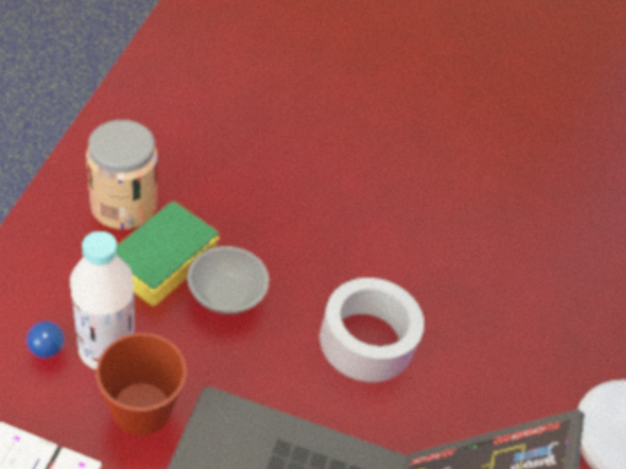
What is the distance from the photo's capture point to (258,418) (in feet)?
2.937

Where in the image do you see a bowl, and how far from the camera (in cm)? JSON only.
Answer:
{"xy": [228, 279], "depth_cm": 101.4}

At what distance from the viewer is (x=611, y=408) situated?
0.962 meters

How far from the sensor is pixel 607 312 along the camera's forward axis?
1.068 metres

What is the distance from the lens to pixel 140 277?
0.957m

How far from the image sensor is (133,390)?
35.51 inches

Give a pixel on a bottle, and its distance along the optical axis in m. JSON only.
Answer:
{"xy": [101, 297], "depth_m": 0.821}

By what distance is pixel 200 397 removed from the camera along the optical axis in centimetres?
90.0

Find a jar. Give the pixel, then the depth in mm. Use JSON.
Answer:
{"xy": [122, 173], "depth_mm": 971}

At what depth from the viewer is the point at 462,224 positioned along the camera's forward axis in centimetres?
112.6

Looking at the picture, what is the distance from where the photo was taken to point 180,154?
3.730 feet
